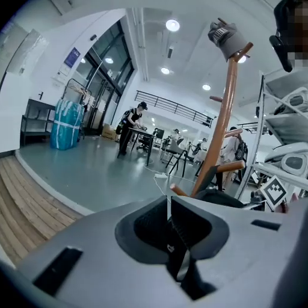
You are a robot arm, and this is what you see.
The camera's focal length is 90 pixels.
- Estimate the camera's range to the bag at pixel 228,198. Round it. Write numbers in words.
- Sixteen centimetres
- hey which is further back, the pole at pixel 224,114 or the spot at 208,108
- The spot at 208,108
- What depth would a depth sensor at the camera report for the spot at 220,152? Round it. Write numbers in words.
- Twenty centimetres
